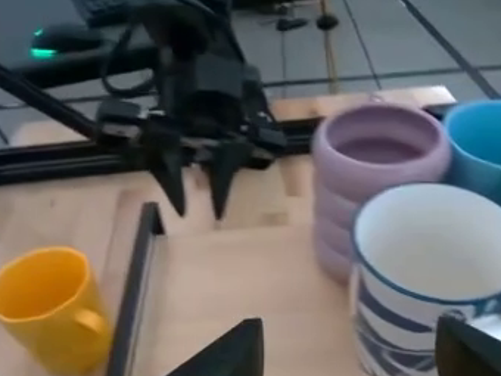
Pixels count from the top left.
**Nudging the light blue mug located at x=498, y=127 so it sits nearer the image's vertical centre line means moving it which way, left or right?**
left

**Which would be the incorrect pick if the instruction was 'take the one on the right in this view', the orange mug located at x=43, y=300 or the light blue mug located at x=498, y=127?**
the orange mug

**Pushing the orange mug located at x=43, y=300 from its left side in the image, would it travel toward the middle or the edge of the photo?**
the middle

